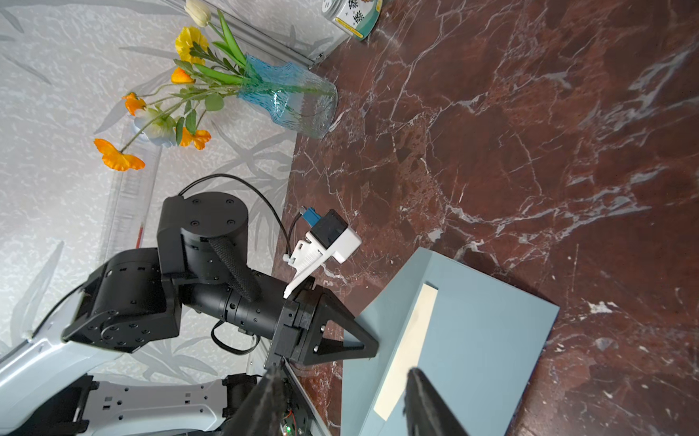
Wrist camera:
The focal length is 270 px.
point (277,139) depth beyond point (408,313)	0.53 metres
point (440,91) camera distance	0.36 metres
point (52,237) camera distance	0.57 metres
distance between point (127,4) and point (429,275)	0.83 metres
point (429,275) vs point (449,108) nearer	point (429,275)
